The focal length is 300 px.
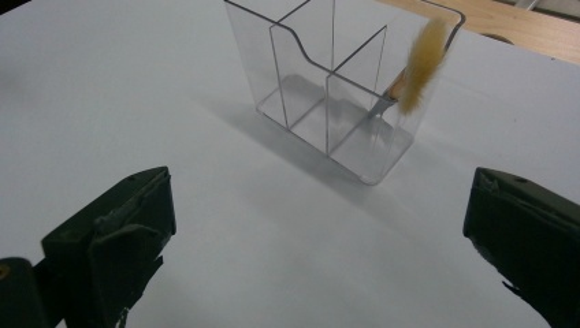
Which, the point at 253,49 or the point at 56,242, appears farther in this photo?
the point at 253,49

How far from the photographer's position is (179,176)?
0.237m

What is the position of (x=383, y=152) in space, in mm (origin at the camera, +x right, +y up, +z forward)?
(56, 7, 177)

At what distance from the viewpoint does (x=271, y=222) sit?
208 millimetres

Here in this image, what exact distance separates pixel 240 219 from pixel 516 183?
0.554ft

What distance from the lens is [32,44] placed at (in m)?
0.364

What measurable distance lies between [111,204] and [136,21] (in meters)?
0.385

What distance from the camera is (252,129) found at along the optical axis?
255 millimetres

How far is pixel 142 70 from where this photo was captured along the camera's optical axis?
315 millimetres

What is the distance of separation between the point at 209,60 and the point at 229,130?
4.00 inches

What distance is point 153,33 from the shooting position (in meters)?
0.351

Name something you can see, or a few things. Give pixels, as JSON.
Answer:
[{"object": "clear organizer", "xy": [328, 82]}, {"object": "brush", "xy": [422, 64]}]

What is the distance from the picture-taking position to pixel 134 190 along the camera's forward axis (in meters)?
0.074

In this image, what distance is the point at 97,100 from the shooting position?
0.975ft

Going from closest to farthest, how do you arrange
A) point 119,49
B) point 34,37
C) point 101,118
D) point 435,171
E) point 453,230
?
point 453,230 → point 435,171 → point 101,118 → point 119,49 → point 34,37

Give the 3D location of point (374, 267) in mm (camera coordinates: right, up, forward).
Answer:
(53, -64, 184)

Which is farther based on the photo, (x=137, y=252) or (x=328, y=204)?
(x=328, y=204)

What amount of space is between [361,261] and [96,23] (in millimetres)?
421
